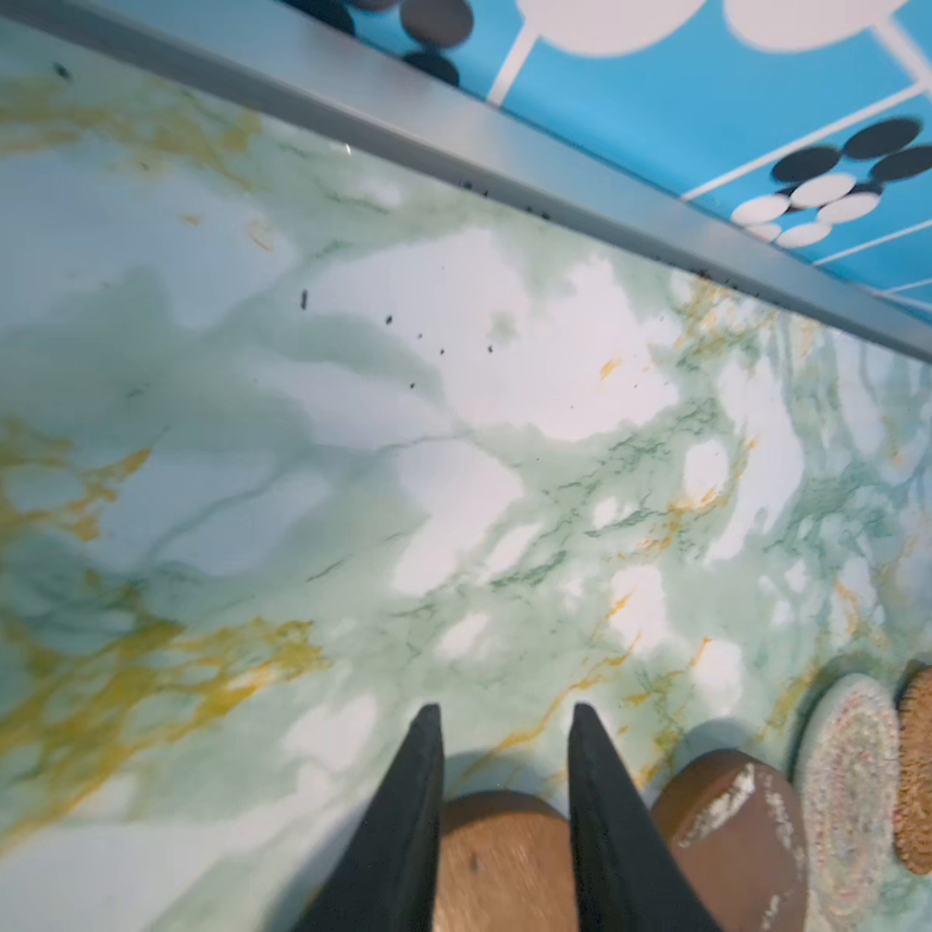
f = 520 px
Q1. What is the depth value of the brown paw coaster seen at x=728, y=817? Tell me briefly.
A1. Estimated at 18 cm.

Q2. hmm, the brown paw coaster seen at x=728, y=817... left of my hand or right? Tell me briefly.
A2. Looks like right.

